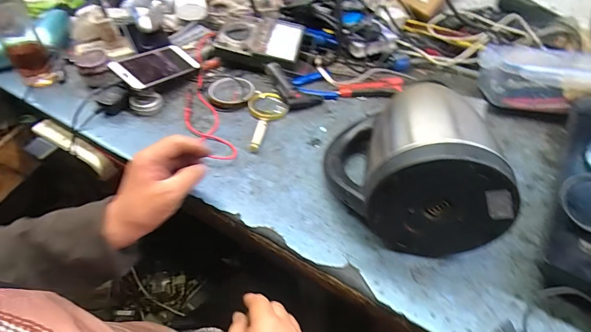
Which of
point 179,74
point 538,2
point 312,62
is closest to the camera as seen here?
point 179,74

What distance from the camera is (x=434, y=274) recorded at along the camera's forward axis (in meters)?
0.415

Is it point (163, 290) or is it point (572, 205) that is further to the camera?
point (163, 290)

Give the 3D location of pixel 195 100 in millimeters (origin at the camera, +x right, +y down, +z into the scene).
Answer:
(-188, -123, 653)

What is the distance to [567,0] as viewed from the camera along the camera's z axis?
782 millimetres

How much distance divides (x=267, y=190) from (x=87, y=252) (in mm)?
231

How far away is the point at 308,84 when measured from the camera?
2.304 ft

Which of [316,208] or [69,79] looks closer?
[316,208]

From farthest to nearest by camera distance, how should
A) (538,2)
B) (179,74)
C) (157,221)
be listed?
(538,2) > (179,74) > (157,221)

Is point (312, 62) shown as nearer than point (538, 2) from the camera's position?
Yes

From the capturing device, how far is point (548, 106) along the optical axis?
613 mm

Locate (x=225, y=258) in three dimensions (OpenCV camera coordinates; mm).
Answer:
(-243, 320, 1204)

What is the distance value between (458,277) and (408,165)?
0.558 feet

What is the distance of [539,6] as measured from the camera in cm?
80.8

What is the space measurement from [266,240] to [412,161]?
0.213 m

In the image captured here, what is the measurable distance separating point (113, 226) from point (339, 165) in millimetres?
294

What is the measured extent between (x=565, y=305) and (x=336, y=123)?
1.313 ft

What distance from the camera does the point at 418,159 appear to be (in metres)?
0.337

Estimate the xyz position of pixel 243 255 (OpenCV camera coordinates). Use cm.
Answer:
(-17.6, 30.4, 118.5)

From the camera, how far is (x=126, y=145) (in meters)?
0.560

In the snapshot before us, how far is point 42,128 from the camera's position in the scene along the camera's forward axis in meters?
0.627

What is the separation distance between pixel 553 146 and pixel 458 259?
32.0 cm

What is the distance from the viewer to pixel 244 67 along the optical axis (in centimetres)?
71.3
